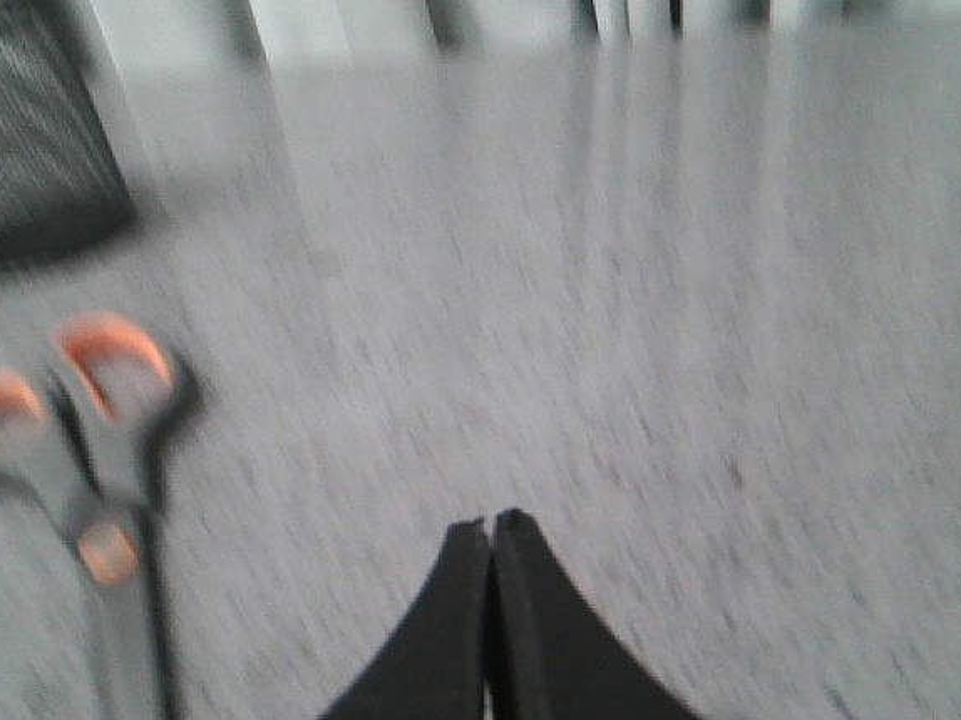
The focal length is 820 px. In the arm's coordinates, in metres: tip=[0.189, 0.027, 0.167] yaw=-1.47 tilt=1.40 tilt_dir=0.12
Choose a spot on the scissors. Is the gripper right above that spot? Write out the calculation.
Scissors: pixel (81, 457)
Going straight down, the gripper lands: below the image
Gap right in the image ≈ -0.123 m
Gap up in the image ≈ 0.106 m
Image right, in the arm's axes = (cos(yaw), sin(yaw)) = (cos(-1.47), sin(-1.47)) = (0.101, -0.995)
Image up, in the arm's axes = (-sin(yaw), cos(yaw)) = (0.995, 0.101)
Move = gap right · image right + gap up · image up = -0.123 · (0.101, -0.995) + 0.106 · (0.995, 0.101) = (0.093, 0.133) m
Goal = tip + move = (0.189, 0.027) + (0.093, 0.133) = (0.282, 0.160) m
Distance to move = √(0.093² + 0.133²) = 0.162 m
Lined up (within 0.02 m)? 0.162 ≥ 0.02, so no
